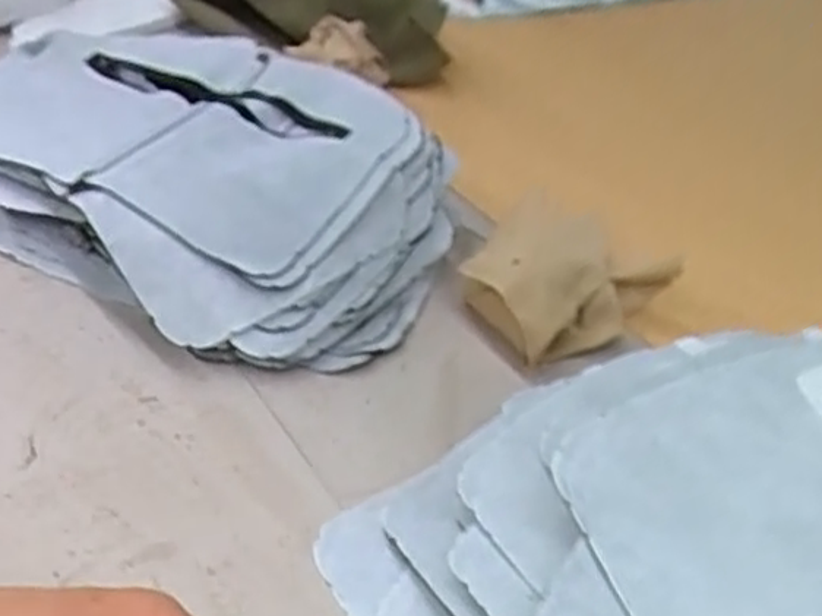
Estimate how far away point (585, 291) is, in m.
0.411
